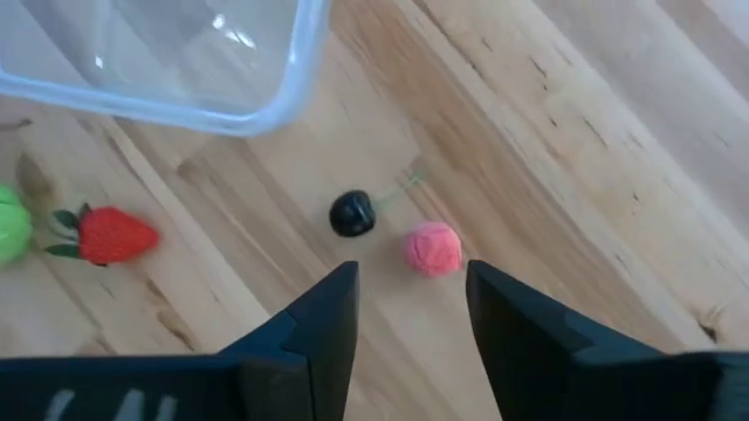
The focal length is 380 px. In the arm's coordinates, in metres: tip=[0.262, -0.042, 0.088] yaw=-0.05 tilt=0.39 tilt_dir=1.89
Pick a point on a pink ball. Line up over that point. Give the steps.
Pink ball: pixel (433, 248)
Spot straight below the gripper: (423, 247)
Offset right in the picture ≈ 0.005 m
Offset up in the picture ≈ 0.000 m
Picture right, in the arm's axes = (cos(yaw), sin(yaw)) = (cos(-0.05), sin(-0.05)) = (0.999, -0.050)
Picture up, in the arm's axes = (-sin(yaw), cos(yaw)) = (0.050, 0.999)
Move = offset right · picture right + offset up · picture up = 0.005 · (0.999, -0.050) + 0.000 · (0.050, 0.999) = (0.005, 0.000) m
Goal = tip + move = (0.262, -0.042) + (0.005, 0.000) = (0.267, -0.042) m
Distance to move = √(0.005² + 0.000²) = 0.005 m
Lined up to begin with (within 0.02 m)? 0.005 < 0.02, so yes
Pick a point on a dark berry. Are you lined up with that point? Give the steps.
Dark berry: pixel (352, 215)
Spot straight below the gripper: (423, 247)
Offset right in the picture ≈ -0.037 m
Offset up in the picture ≈ 0.017 m
Picture right, in the arm's axes = (cos(yaw), sin(yaw)) = (cos(-0.05), sin(-0.05)) = (0.999, -0.050)
Picture up, in the arm's axes = (-sin(yaw), cos(yaw)) = (0.050, 0.999)
Move = offset right · picture right + offset up · picture up = -0.037 · (0.999, -0.050) + 0.017 · (0.050, 0.999) = (-0.036, 0.019) m
Goal = tip + move = (0.262, -0.042) + (-0.036, 0.019) = (0.226, -0.023) m
Distance to move = √((-0.036)² + 0.019²) = 0.041 m
Lined up (within 0.02 m)? 0.041 ≥ 0.02, so no
